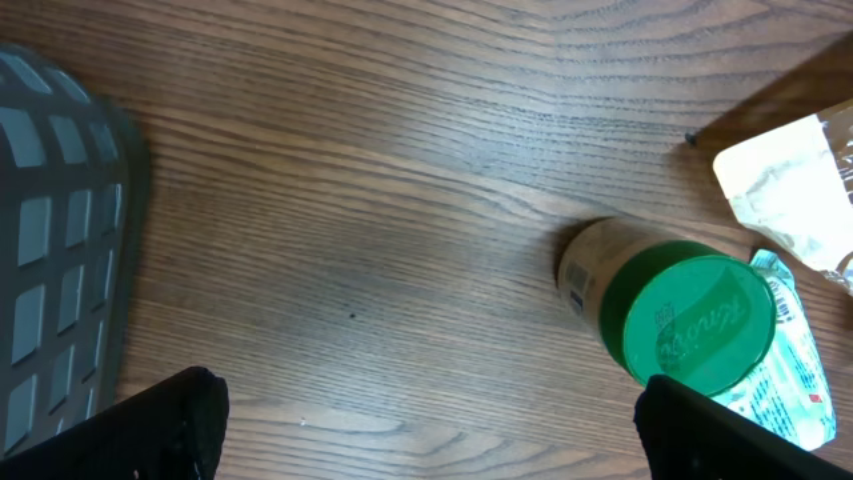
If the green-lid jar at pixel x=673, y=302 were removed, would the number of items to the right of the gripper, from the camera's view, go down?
yes
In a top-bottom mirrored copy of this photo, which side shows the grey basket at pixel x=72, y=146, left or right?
left
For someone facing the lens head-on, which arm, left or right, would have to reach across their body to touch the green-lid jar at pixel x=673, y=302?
right
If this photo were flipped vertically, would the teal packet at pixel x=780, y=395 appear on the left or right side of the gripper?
right
